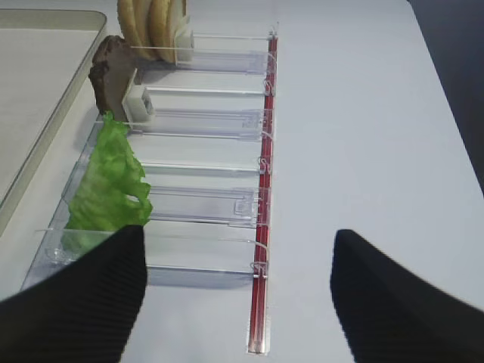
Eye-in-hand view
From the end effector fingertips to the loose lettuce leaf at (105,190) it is 19 cm.
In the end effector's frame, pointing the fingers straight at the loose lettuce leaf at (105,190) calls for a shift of 10 cm left and 5 cm down.
